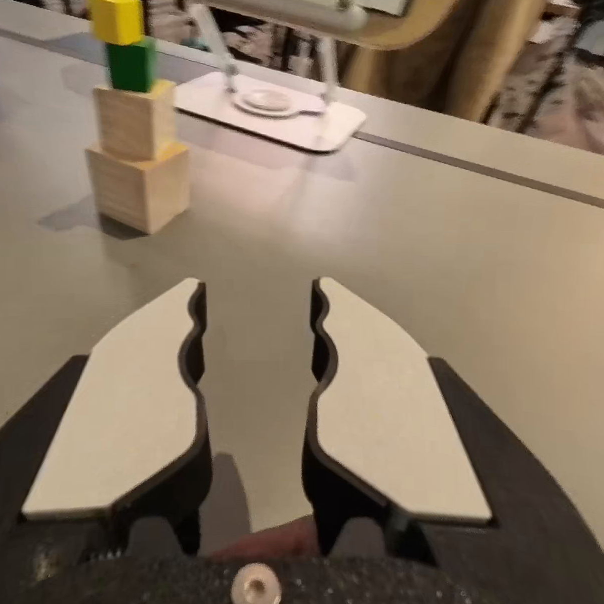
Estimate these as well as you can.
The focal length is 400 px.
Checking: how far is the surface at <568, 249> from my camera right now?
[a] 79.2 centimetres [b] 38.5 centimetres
[b]
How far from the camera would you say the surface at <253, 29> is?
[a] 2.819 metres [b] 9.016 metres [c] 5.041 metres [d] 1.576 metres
[a]
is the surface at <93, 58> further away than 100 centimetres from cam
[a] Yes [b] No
[b]
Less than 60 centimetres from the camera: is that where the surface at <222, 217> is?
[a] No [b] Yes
[b]
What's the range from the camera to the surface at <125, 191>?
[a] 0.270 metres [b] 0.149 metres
[a]
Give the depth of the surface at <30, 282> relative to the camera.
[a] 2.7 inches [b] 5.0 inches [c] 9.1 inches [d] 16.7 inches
[c]
